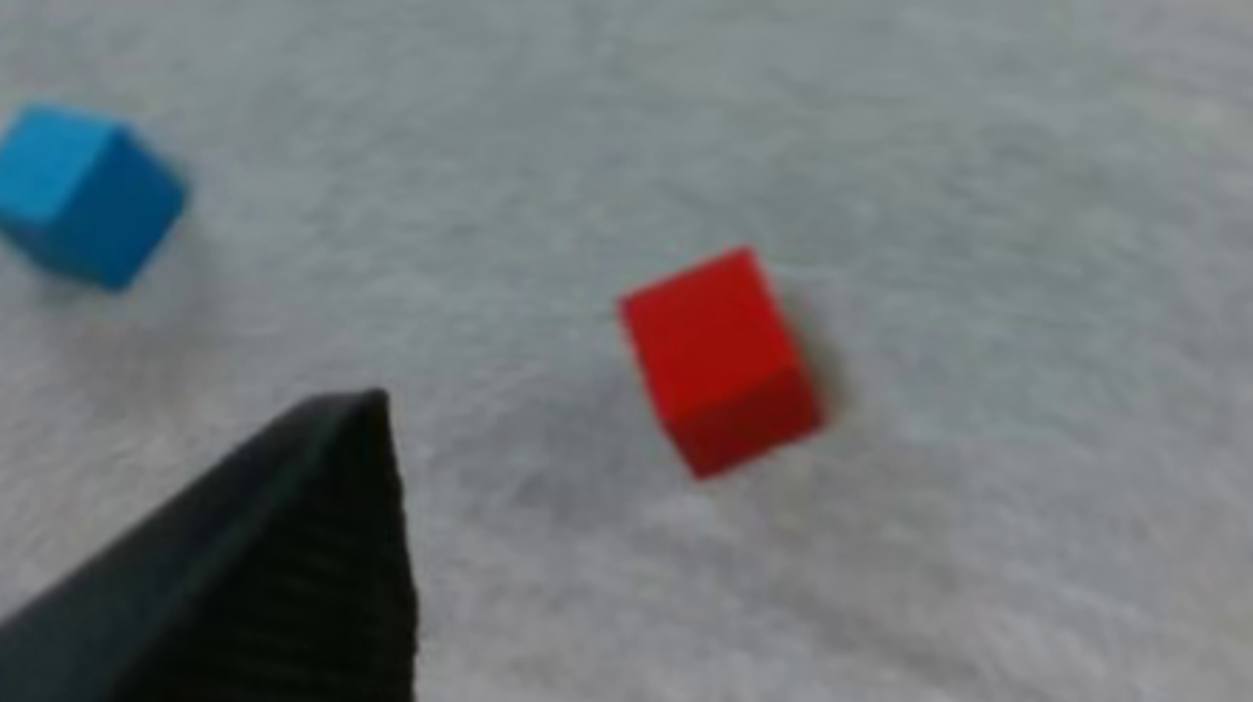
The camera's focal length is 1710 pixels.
A tray lid slides in from the camera's right side. Which is hidden last: the red cube @ <734, 397> or the blue cube @ <71, 186>?
Answer: The blue cube.
Rotate this picture by 180°. Which side is the red cube @ <734, 397> on relative to the blue cube @ <71, 186>, right or left?
Answer: Left.
